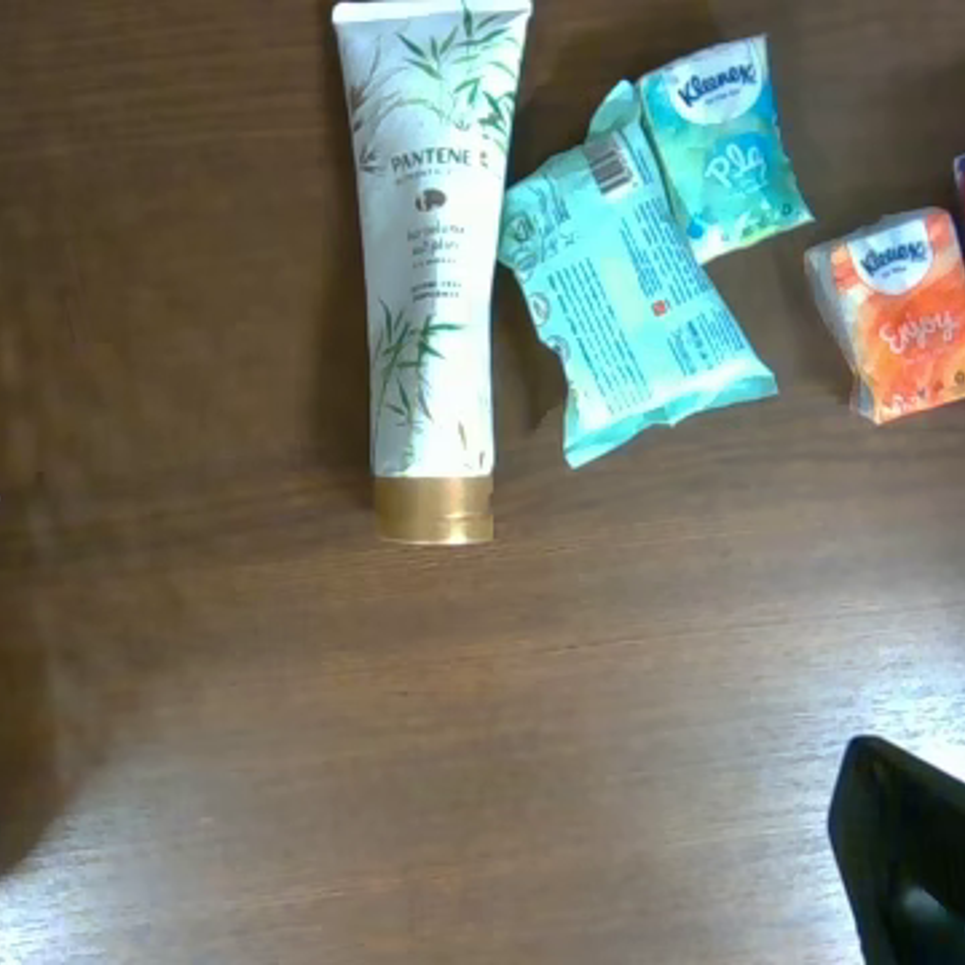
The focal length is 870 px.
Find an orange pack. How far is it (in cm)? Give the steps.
Position in the image: (885, 272)
Edges: (873, 225), (929, 406)
Size in the image = sqrt((929 - 873)^2 + (406 - 225)^2) = 189 px
Physical size: about 7.5 cm
Distance from the camera = focal length * physical size / size in the image = 870 * 7.5 / 189 = 34.5 cm
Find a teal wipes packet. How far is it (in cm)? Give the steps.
Position in the image: (636, 325)
Edges: (569, 150), (672, 423)
Size in the image = sqrt((672 - 569)^2 + (423 - 150)^2) = 292 px
Physical size: about 11.2 cm
Distance from the camera = focal length * physical size / size in the image = 870 * 11.2 / 292 = 33.4 cm
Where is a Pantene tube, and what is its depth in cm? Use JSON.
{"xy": [435, 49], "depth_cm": 32.8}
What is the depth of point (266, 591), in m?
0.38
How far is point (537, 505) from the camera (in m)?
0.38
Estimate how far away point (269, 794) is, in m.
0.40
